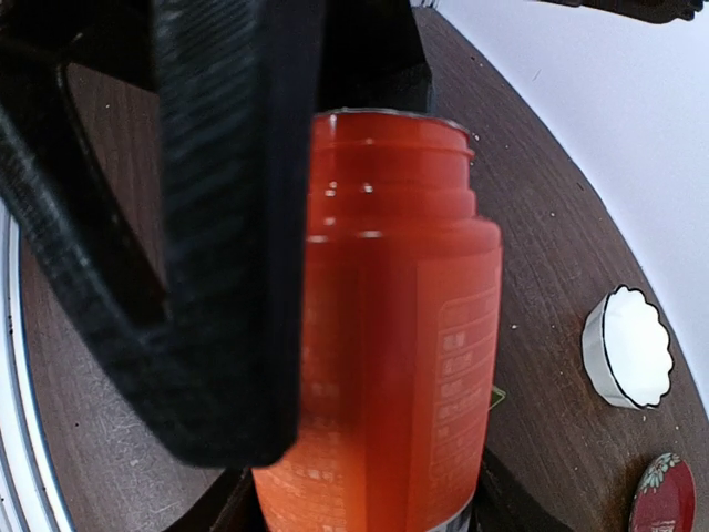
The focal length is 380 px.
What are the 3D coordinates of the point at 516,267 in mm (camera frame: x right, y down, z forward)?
(165, 4, 372)

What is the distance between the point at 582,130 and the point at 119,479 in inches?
27.79

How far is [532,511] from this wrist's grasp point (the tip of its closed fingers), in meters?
0.05

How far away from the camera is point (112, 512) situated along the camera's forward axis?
183 millimetres

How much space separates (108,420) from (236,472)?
0.21m

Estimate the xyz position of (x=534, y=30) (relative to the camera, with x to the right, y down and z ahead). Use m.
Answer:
(0.296, -0.395, 0.506)

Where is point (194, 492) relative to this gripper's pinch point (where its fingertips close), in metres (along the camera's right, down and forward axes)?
(-0.116, 0.104, 0.117)

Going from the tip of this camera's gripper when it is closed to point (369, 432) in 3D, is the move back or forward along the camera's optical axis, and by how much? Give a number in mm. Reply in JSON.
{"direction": "back", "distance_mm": 40}

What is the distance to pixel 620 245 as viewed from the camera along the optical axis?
45.1 centimetres

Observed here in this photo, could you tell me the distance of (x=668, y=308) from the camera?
1.433ft

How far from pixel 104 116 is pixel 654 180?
71.0 centimetres

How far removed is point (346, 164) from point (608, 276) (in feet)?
1.59

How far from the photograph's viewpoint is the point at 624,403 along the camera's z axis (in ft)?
0.99

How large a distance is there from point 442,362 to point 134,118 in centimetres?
41.4

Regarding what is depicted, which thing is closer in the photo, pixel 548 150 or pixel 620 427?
pixel 620 427

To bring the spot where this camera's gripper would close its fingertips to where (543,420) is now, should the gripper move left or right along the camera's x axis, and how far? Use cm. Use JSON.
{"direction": "right", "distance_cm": 16.9}

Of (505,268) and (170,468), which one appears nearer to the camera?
(170,468)

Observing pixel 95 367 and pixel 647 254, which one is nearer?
pixel 95 367

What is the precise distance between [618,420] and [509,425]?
16.1cm

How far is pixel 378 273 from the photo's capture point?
49mm

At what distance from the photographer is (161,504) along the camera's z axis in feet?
0.65

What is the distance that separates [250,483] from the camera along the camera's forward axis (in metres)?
0.08

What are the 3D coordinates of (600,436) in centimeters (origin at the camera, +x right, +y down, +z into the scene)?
(25.1, 18.0, 30.8)

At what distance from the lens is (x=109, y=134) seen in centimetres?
31.5

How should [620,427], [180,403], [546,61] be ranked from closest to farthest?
[180,403], [620,427], [546,61]

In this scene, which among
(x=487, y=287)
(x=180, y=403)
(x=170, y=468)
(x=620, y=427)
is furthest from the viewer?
(x=620, y=427)

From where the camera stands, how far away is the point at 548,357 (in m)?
0.33
